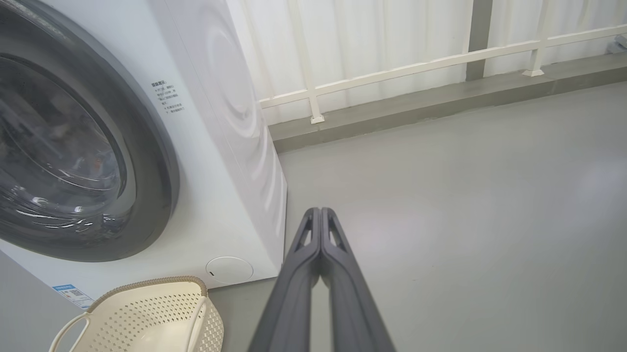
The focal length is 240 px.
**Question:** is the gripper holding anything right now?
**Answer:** No, it's empty.

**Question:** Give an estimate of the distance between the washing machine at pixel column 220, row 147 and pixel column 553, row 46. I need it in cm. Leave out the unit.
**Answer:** 176.7

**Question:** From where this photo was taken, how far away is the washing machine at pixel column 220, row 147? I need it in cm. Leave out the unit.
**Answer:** 42.1

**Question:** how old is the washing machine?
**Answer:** Can't tell its age from the photo.

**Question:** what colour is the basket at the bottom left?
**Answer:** It's cream or beige.

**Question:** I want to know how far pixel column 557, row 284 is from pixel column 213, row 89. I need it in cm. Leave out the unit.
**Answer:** 76.4

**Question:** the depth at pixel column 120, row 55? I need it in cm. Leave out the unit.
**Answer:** 32.1

